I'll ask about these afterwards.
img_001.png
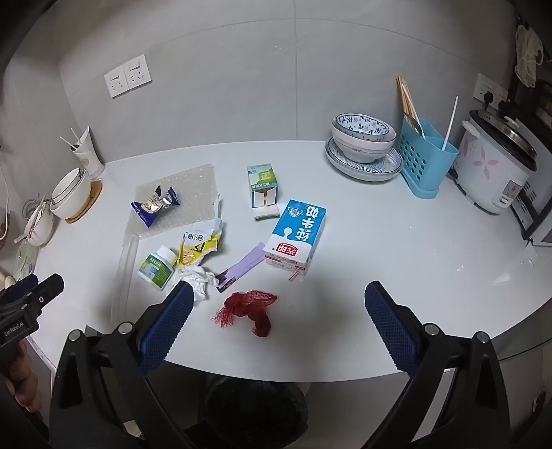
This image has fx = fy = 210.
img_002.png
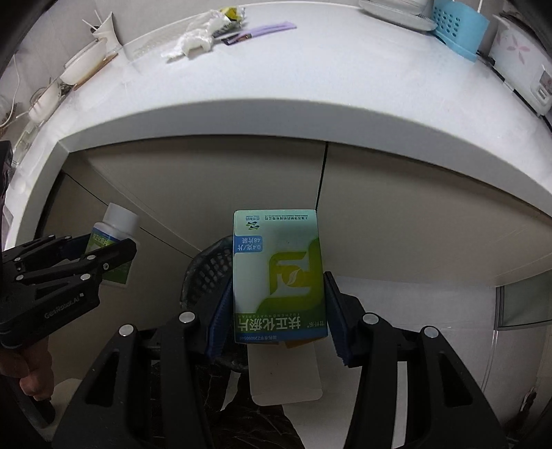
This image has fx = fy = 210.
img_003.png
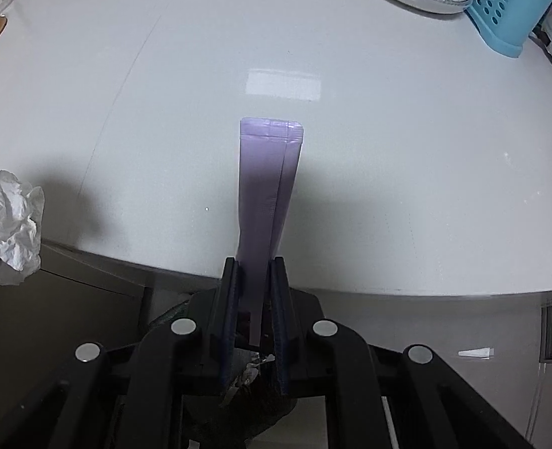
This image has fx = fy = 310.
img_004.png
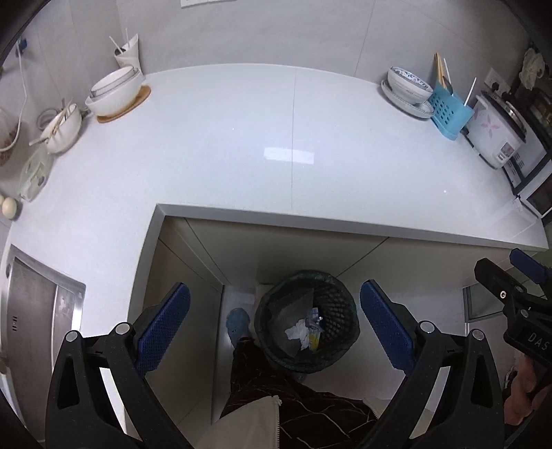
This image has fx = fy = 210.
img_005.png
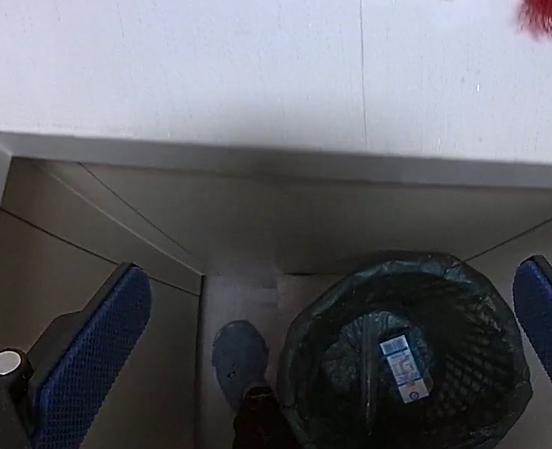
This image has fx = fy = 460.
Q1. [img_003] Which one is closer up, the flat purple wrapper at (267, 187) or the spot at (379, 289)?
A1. flat purple wrapper at (267, 187)

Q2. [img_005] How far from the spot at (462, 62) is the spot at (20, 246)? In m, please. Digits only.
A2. 0.315

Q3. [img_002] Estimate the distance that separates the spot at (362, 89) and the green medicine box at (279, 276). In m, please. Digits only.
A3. 0.142

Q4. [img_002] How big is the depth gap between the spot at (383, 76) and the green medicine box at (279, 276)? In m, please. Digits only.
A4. 0.030

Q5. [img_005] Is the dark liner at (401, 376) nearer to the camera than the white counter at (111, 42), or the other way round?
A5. white counter

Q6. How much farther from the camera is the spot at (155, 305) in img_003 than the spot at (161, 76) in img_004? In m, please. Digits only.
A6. 0.471

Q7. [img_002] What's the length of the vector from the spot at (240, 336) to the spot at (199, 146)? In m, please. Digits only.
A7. 0.196

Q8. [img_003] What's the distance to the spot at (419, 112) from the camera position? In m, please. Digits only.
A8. 0.271

